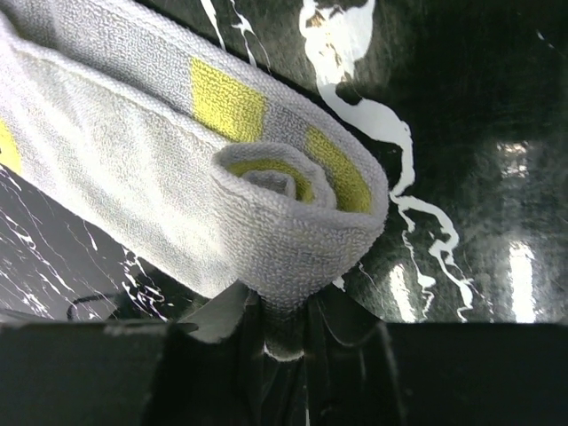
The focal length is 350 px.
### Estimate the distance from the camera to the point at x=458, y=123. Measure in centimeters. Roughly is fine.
Roughly 10 centimeters.

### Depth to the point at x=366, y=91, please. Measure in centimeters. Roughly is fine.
11 centimeters or so.

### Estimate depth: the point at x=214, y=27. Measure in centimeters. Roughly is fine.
The depth is 11 centimeters.

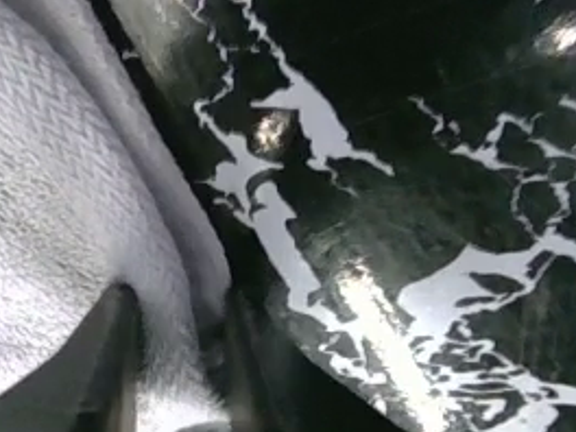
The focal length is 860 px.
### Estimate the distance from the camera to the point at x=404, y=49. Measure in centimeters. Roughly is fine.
Roughly 11 centimeters.

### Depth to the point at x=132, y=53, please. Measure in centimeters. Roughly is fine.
12 centimeters or so.

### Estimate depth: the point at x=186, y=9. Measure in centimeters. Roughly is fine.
The depth is 11 centimeters.

